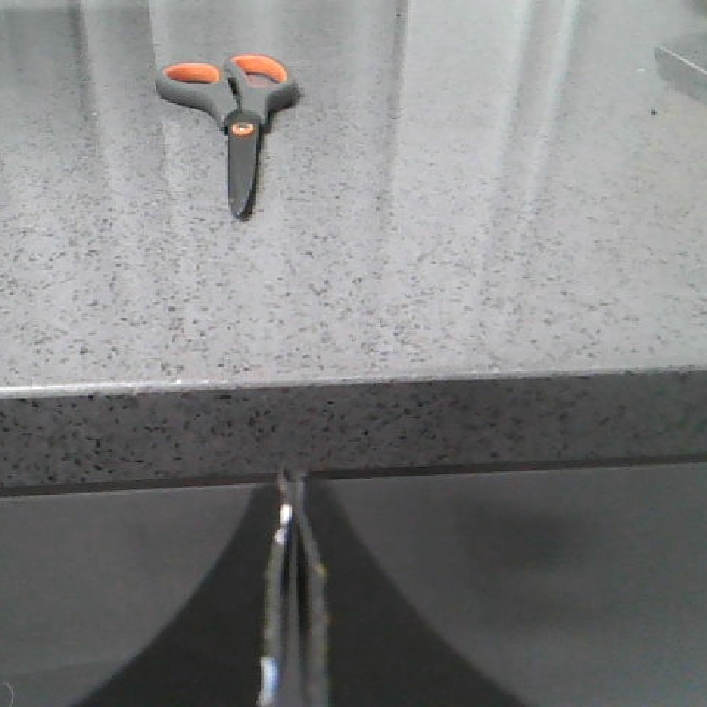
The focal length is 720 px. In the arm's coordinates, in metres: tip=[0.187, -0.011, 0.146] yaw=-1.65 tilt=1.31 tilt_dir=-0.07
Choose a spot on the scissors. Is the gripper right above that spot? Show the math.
Scissors: at (254, 87)
Going straight down, the gripper lands at: (308, 677)
Gap right in the image ≈ -0.017 m
Gap up in the image ≈ 0.332 m
Image right, in the arm's axes = (cos(yaw), sin(yaw)) = (cos(-1.65), sin(-1.65)) = (-0.079, -0.997)
Image up, in the arm's axes = (-sin(yaw), cos(yaw)) = (0.997, -0.079)
Move = gap right × image right + gap up × image up = -0.017 × (-0.079, -0.997) + 0.332 × (0.997, -0.079) = (0.332, -0.009) m
New position = tip + move = (0.187, -0.011) + (0.332, -0.009) = (0.519, -0.020) m
Length of the move = √(0.332² + (-0.009)²) = 0.332 m
Lined up (within 0.02 m)? 0.332 ≥ 0.02, so no
